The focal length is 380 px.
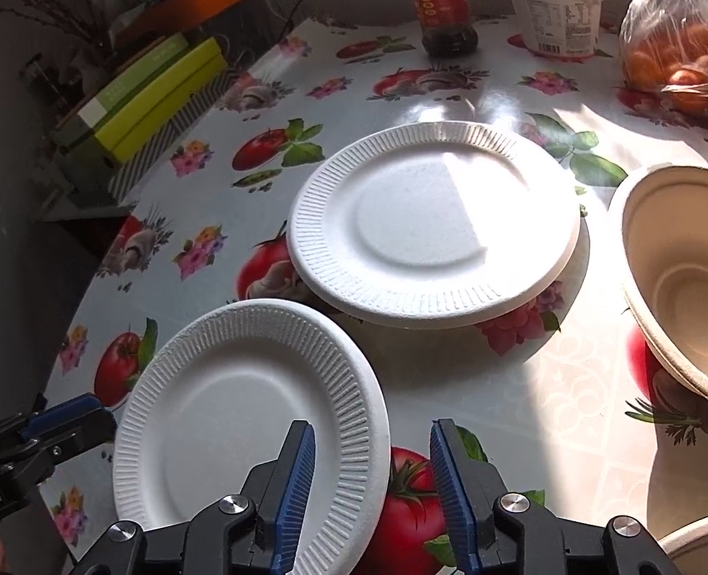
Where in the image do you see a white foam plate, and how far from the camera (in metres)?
(245, 438), 0.188 metres

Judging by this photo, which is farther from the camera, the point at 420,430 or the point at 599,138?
the point at 599,138

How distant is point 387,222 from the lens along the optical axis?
235 millimetres

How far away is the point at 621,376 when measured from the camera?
0.141 metres

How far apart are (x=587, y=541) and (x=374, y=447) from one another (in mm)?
102

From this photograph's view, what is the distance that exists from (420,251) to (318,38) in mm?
511

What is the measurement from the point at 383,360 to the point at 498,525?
125 millimetres

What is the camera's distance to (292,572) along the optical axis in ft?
0.437

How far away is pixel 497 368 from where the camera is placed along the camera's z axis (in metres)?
0.167

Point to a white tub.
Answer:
(555, 11)

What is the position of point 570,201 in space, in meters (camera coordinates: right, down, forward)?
(0.125, -0.053, 0.193)

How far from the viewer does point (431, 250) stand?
0.214m

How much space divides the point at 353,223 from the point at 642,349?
183mm

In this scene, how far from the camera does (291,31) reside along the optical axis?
508mm

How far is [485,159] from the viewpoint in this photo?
243 mm

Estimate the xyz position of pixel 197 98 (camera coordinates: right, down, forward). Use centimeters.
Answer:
(-26.3, -32.6, 55.0)

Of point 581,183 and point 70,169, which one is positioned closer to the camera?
point 581,183

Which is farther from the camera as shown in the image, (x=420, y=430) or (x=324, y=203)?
(x=324, y=203)

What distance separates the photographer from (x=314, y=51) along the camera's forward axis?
0.513 m
